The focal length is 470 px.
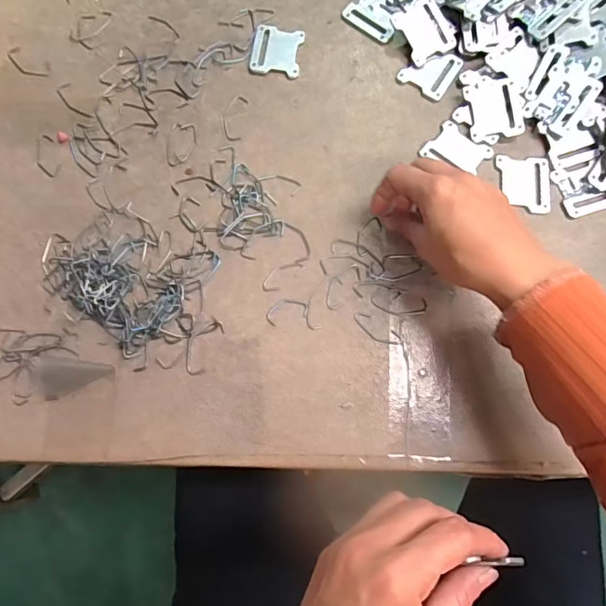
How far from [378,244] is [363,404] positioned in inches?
4.99

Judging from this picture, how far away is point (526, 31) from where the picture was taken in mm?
412

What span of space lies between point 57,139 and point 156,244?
0.132 meters

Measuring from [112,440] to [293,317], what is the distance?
15.8 cm

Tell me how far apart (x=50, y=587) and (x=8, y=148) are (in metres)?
1.042

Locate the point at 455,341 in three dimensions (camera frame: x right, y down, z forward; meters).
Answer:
(0.116, 0.029, 0.360)

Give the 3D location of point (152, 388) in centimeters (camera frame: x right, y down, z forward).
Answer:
(-11.1, 6.3, 35.1)

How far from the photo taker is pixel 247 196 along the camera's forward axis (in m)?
0.389

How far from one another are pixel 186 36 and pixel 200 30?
0.014 metres

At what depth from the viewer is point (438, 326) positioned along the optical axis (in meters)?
0.364

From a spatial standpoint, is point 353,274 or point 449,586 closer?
point 449,586

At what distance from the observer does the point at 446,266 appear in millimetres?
303

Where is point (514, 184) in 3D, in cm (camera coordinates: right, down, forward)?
(17.6, -9.9, 39.4)

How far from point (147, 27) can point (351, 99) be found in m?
0.201

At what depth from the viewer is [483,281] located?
283 mm

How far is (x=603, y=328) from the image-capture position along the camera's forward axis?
0.253 m

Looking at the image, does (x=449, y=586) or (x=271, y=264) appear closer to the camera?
(x=449, y=586)

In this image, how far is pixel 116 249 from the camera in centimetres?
37.6

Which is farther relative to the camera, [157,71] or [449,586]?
[157,71]

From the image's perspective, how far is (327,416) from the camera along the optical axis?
346mm

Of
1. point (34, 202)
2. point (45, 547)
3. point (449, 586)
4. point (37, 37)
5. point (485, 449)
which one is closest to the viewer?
point (449, 586)

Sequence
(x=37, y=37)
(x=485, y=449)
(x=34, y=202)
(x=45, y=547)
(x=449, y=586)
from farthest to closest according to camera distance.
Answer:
(x=45, y=547) → (x=37, y=37) → (x=34, y=202) → (x=485, y=449) → (x=449, y=586)

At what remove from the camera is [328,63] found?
1.392ft
